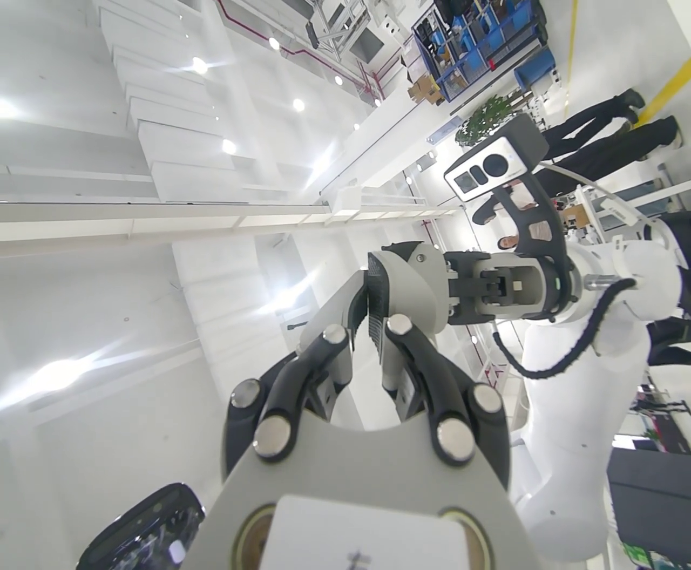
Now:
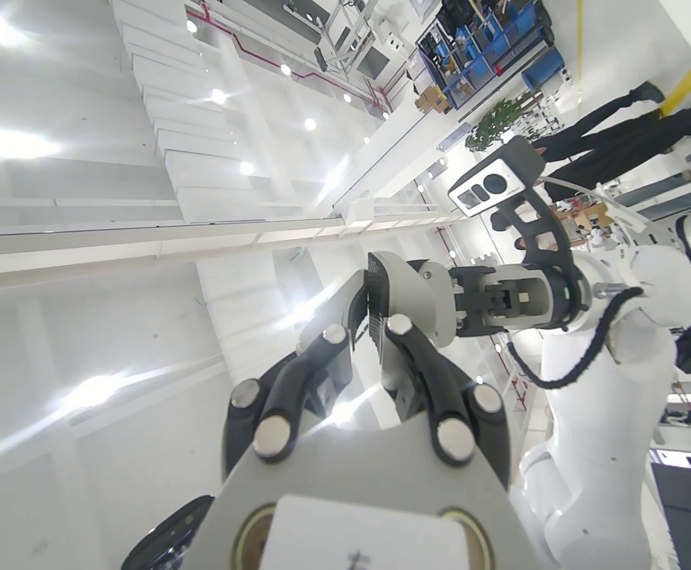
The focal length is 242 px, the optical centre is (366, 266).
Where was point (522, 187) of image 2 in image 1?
[524, 169]
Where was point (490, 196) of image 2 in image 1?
[489, 179]
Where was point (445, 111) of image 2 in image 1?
[437, 102]
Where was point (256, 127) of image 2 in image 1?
[240, 103]
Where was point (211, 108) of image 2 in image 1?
[191, 78]
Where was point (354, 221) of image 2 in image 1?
[341, 209]
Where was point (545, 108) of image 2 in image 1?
[533, 108]
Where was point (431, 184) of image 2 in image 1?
[419, 177]
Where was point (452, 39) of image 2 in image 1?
[449, 27]
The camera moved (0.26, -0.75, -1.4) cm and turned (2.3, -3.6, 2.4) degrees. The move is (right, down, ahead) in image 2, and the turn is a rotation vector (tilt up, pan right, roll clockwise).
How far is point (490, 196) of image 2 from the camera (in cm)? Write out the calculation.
Match in image 1: (489, 179)
Lens distortion: small
Without the rotation = (489, 179) rotated by (-2.3, 3.6, -2.4) degrees = (503, 182)
Shift in y = 182 - 196 = -14 px
Pixels from centre = 182 - 266 = -84 px
Depth = (focal length * move down - pixels from centre * move ahead) / shift = (242 * (-0.75) - (-84) * (-1.4)) / (-14) = (-181.5 - 117.6) / (-14) = -299.1 / (-14) = 21.4 cm
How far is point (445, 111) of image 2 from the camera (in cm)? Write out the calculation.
Match in image 1: (437, 102)
Lens distortion: small
Without the rotation = (437, 102) rotated by (-2.3, 3.6, -2.4) degrees = (445, 110)
Shift in y = 110 - 111 = -1 px, too small to triangulate
Estimated depth: about 450.9 cm
